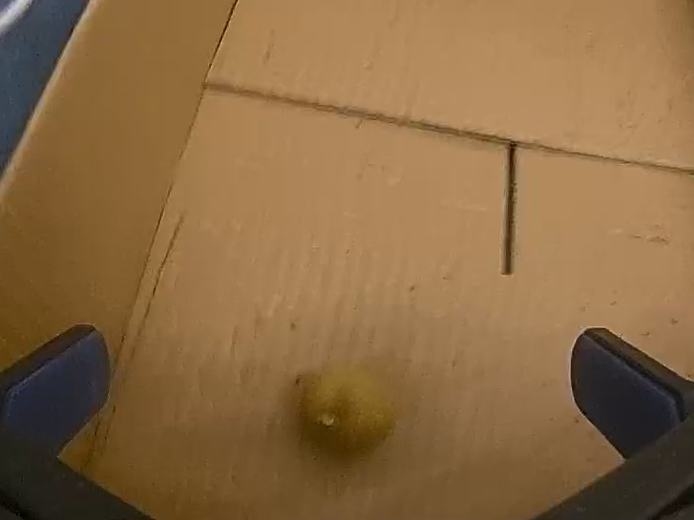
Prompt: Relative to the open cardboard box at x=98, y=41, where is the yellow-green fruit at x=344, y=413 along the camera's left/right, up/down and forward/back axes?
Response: Right by 7.1 cm; down by 11.7 cm; forward by 2.6 cm

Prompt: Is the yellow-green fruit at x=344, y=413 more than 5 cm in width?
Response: No

